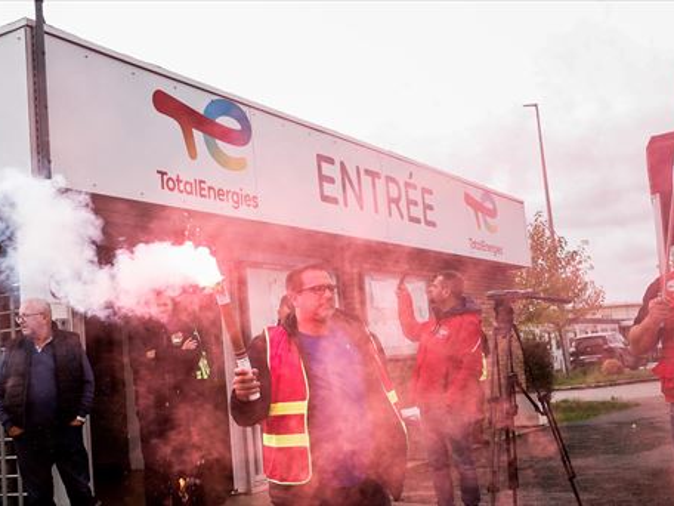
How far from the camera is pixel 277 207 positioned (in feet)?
27.2

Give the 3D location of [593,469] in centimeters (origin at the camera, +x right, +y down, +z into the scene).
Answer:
(269, 227, 841)

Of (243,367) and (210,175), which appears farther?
(210,175)

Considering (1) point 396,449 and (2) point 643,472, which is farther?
(2) point 643,472

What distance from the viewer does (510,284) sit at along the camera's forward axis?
54.8 feet

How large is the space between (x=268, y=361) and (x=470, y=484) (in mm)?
2611

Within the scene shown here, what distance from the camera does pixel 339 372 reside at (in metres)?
4.30

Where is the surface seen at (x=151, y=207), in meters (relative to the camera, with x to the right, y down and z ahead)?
(-1.58, -0.38, 6.83)

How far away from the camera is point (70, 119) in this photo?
5961mm

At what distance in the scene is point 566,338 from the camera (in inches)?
1382

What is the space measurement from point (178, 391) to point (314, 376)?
279cm

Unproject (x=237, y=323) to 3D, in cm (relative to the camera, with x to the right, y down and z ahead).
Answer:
(-39, 28, 316)

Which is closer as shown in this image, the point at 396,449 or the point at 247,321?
the point at 396,449

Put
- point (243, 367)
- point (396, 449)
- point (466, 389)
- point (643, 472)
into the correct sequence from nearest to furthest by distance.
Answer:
point (243, 367) < point (396, 449) < point (466, 389) < point (643, 472)

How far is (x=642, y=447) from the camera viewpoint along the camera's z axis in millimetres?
9796

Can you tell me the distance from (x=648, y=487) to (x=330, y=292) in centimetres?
444

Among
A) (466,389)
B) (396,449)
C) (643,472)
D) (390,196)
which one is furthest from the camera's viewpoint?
(390,196)

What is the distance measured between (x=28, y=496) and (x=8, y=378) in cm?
93

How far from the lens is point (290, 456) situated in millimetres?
4046

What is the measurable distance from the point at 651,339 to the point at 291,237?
17.6ft

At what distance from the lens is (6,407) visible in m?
6.20

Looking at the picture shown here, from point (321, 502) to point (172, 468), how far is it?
2.94 meters

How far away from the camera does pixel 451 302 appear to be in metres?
6.46
